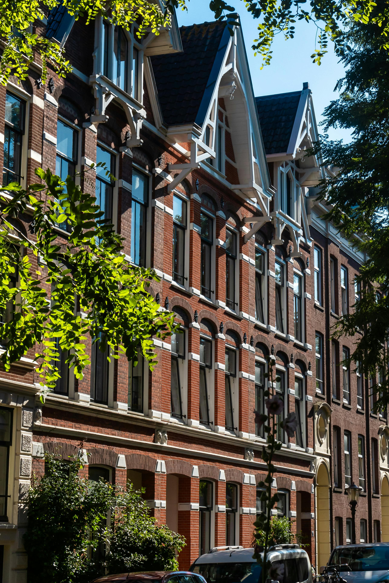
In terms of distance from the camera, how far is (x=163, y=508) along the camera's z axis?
2508 cm

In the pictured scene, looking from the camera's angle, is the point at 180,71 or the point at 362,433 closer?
the point at 180,71

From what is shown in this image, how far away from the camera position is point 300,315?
121ft

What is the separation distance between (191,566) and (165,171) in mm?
11259

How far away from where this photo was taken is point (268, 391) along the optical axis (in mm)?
4727

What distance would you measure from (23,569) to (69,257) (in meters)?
8.83

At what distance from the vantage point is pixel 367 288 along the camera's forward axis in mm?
21636

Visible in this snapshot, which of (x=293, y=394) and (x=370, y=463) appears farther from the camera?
(x=370, y=463)

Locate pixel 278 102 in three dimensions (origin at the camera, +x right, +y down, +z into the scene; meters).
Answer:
(3.26, -7.35, 37.37)

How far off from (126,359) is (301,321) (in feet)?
44.6

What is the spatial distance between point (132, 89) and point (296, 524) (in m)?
18.3

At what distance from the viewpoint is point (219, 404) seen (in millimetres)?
29021

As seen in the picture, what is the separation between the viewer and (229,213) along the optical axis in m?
30.7

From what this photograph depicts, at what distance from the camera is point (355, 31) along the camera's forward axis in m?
20.8

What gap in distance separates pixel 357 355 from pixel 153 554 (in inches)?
249

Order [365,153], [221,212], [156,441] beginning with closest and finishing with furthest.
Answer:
[365,153] → [156,441] → [221,212]

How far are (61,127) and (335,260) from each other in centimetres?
2248

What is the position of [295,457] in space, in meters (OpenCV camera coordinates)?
(3.69, 6.06, 35.24)

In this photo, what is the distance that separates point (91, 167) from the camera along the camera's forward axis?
1385 cm

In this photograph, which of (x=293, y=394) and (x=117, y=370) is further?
(x=293, y=394)

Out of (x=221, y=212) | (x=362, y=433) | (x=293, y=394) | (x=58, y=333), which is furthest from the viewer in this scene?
(x=362, y=433)

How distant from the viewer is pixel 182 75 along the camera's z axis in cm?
2906

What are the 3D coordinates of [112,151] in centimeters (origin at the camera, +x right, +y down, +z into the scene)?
(-204, -350, 2409)
